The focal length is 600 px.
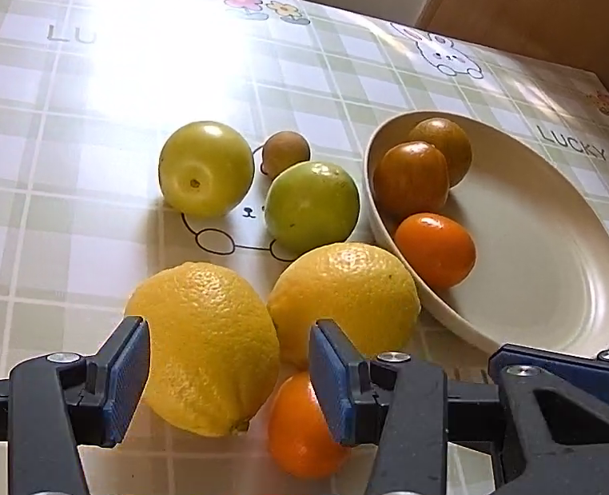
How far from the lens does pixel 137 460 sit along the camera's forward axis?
201 millimetres

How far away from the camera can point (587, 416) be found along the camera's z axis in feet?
0.264

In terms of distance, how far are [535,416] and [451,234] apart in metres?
0.217

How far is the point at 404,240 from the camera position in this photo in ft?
0.968

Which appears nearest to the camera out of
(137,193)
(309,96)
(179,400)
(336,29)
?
(179,400)

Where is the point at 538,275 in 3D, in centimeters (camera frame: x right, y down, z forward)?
(14.5, 1.9, 35.1)

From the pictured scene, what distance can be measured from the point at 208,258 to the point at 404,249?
9.6 cm

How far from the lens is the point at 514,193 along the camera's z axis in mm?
395

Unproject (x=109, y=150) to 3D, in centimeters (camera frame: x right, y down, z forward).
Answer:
(-9.9, -4.9, 29.1)

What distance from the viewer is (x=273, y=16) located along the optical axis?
45.3cm

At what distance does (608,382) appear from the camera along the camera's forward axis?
0.668 feet

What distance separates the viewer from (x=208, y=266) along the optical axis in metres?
0.210

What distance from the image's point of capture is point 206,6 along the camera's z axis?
42.6cm

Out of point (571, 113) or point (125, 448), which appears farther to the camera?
point (571, 113)

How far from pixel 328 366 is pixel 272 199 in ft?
0.526

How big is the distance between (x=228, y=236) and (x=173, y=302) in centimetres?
9.5

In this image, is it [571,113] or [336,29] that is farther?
[571,113]

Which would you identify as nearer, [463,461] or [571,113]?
[463,461]

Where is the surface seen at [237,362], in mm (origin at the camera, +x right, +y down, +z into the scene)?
(-21, 37, 189)

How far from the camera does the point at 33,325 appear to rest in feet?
0.712

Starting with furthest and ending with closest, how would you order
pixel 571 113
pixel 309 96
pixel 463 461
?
pixel 571 113
pixel 309 96
pixel 463 461

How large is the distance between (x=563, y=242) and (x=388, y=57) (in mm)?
209
